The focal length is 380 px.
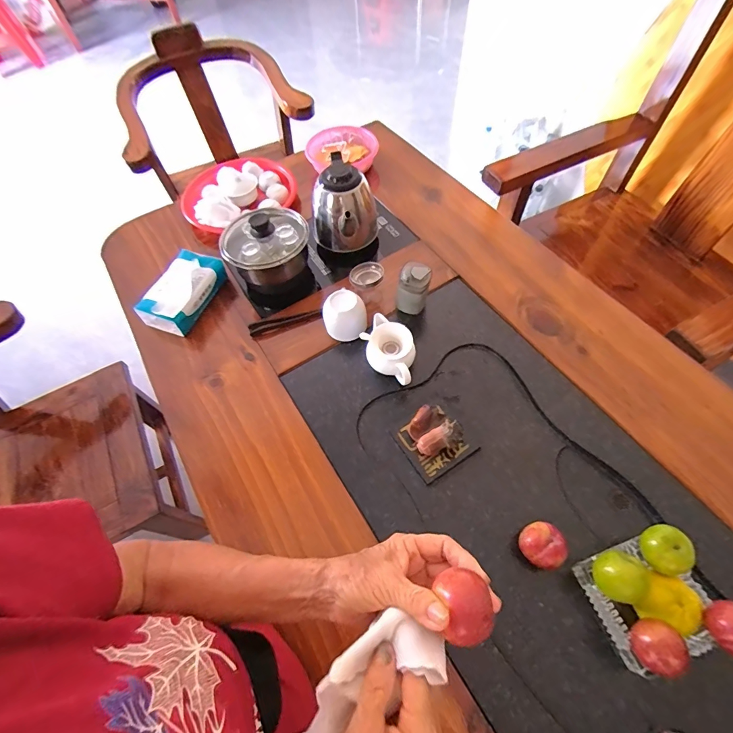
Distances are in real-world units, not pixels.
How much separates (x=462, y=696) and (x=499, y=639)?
74 mm

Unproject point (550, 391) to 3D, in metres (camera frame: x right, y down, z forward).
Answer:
(0.299, 0.041, 0.623)

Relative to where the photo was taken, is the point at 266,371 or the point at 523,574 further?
the point at 266,371

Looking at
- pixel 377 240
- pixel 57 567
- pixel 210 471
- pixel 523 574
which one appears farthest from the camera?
pixel 377 240

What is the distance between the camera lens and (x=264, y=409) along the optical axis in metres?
0.631

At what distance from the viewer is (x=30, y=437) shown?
1.057 metres

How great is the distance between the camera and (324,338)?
0.697m

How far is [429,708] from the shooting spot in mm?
250

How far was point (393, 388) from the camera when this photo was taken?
64.9 cm

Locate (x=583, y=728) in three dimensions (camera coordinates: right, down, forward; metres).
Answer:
(0.237, 0.396, 0.419)

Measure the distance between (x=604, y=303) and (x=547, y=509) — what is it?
1.320ft

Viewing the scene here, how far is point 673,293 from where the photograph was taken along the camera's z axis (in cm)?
113.8

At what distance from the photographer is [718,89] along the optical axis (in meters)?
1.089

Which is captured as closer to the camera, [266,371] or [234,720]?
[234,720]

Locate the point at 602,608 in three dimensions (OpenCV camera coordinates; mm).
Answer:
(290, 297, 471)

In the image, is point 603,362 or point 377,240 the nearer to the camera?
point 603,362

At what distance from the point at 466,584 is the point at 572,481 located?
0.351 meters

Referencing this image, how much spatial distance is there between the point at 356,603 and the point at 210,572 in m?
0.133

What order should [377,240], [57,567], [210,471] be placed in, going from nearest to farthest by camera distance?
[57,567] → [210,471] → [377,240]

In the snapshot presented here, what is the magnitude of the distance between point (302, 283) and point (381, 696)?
652mm

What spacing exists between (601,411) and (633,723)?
0.377 m

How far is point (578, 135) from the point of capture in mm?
1098

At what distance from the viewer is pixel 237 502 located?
22.12 inches
